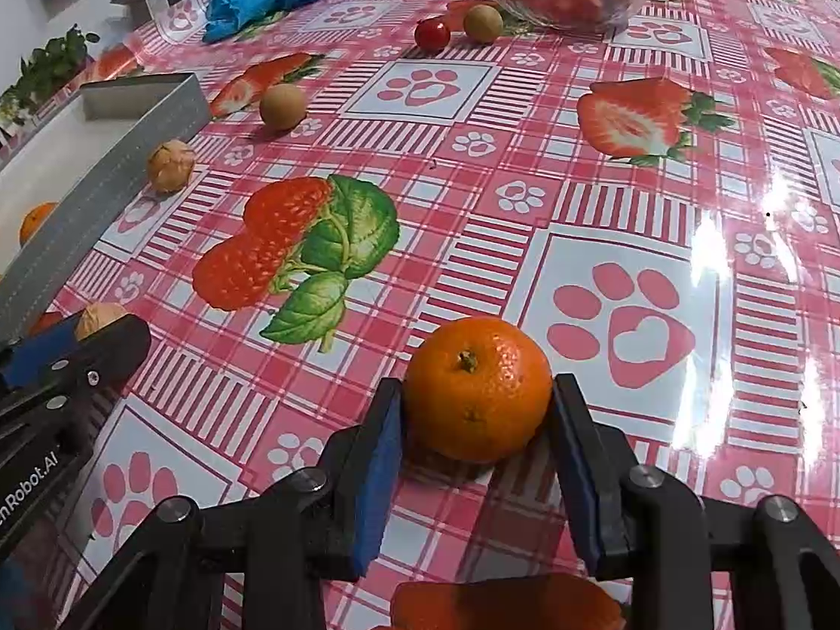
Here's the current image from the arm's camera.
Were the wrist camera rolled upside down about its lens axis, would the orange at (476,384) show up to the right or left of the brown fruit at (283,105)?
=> left
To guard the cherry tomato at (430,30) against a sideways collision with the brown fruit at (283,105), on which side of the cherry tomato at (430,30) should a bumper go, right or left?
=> left
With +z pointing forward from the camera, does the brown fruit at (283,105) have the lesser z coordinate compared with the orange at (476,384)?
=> no
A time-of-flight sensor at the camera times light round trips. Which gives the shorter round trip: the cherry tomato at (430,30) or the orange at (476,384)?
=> the orange
